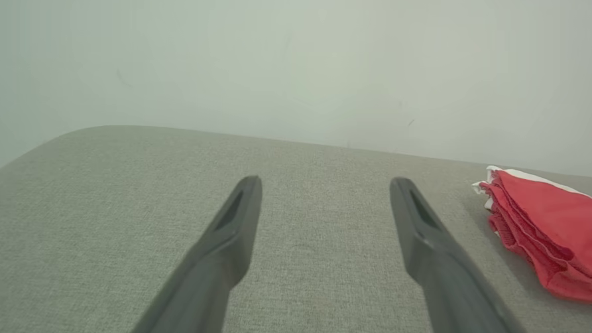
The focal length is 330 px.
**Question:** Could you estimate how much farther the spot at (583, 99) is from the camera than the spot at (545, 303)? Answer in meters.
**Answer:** Approx. 0.371 m

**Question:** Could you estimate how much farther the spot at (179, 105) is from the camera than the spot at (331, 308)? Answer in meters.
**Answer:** Approx. 0.429 m

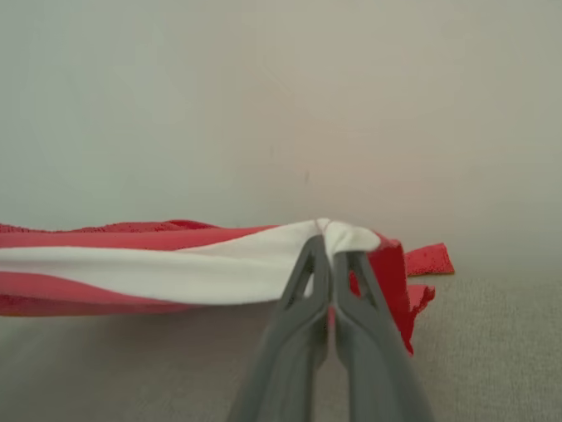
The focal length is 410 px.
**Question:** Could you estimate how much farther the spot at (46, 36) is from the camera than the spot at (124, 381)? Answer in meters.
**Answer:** Approx. 0.200 m

